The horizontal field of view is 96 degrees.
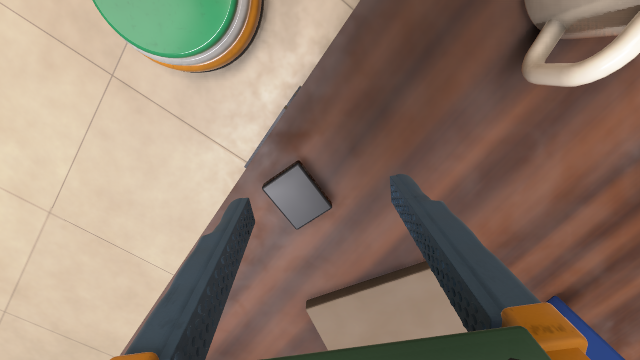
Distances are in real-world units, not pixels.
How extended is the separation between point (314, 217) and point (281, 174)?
0.140 feet

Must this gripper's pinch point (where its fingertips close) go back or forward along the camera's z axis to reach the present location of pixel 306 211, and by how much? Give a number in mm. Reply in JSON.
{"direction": "forward", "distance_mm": 52}

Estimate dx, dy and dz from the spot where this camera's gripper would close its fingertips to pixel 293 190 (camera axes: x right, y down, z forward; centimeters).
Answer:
(-2.0, -0.3, 4.6)

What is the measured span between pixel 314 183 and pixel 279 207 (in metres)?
0.033

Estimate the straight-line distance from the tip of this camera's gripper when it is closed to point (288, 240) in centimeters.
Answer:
8.7

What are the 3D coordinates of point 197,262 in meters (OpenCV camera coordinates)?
(-0.047, 0.032, 0.111)

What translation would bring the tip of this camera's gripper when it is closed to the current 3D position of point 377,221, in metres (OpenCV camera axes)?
(0.047, 0.023, 0.068)

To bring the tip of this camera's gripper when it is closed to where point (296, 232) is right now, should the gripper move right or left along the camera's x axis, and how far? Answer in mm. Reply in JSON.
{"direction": "left", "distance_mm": 20}

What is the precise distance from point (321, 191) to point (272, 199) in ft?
0.122

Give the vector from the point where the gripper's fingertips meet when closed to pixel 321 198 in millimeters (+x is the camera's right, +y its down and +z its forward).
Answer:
(1, 3, 48)

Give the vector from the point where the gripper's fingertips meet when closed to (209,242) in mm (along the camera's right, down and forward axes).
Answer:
(-48, 16, -44)

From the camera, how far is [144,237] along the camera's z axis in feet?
3.709

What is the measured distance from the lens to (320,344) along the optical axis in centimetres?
28.5

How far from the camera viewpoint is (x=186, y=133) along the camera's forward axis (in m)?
0.986

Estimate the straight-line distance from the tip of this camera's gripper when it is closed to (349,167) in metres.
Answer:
0.059

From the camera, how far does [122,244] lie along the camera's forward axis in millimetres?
1140

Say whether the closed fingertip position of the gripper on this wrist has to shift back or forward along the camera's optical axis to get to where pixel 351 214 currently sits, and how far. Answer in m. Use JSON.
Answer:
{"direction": "forward", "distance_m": 0.065}

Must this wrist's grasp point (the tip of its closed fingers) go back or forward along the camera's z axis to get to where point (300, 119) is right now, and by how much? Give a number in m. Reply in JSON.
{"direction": "forward", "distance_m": 0.037}

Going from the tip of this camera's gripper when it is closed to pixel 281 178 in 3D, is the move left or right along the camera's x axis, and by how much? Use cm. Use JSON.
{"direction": "left", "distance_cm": 2.9}

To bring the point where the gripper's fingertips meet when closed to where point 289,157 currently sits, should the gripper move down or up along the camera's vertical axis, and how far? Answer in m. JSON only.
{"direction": "up", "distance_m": 0.028}
